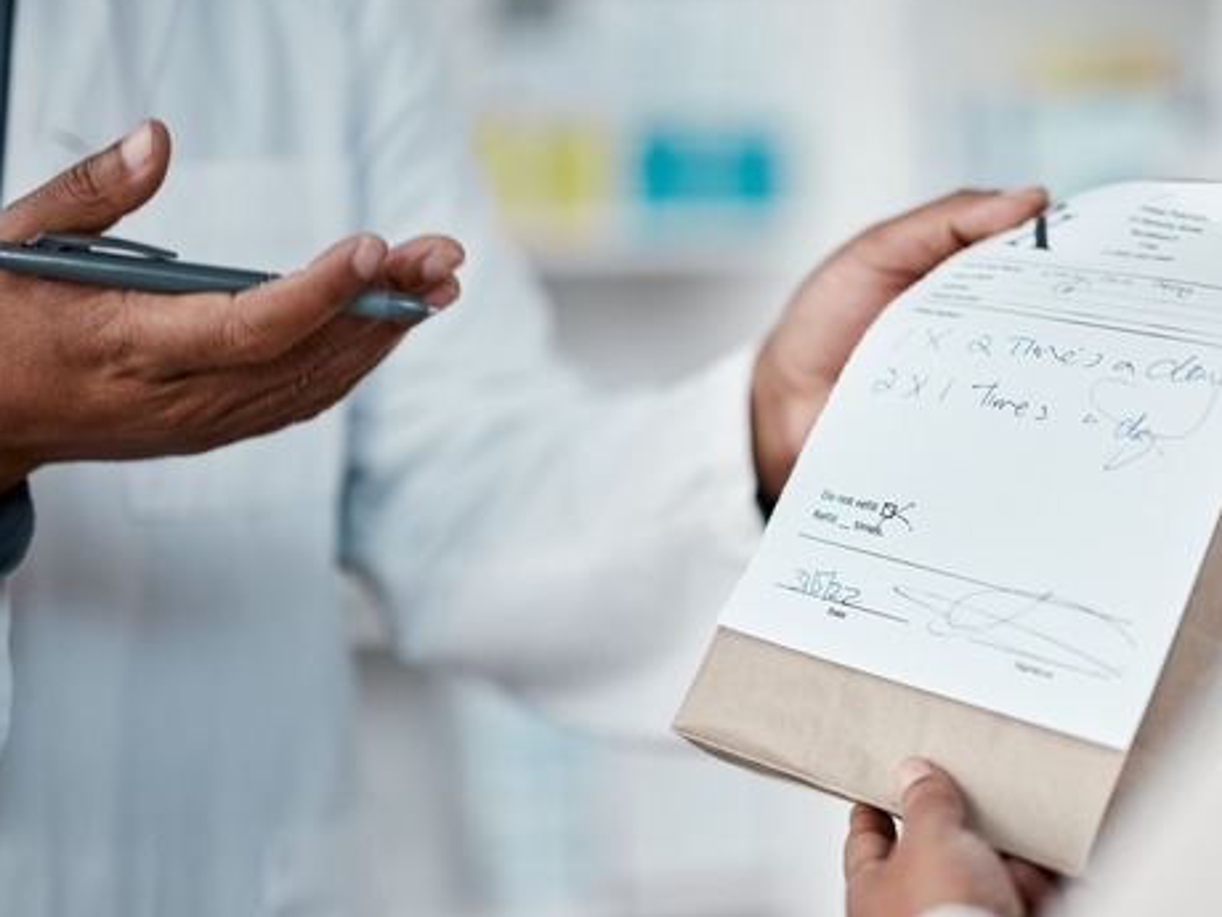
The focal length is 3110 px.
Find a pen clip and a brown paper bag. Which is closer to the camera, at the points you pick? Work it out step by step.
Pen clip: pixel (99, 245), depth ~ 103.2 cm
Brown paper bag: pixel (1024, 756), depth ~ 93.4 cm
Depths: 93.4 < 103.2
Closer: brown paper bag
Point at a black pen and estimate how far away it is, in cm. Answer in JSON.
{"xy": [166, 269], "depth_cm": 101.8}
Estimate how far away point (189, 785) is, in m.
1.264
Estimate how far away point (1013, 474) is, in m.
0.976
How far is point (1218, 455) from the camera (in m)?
0.943
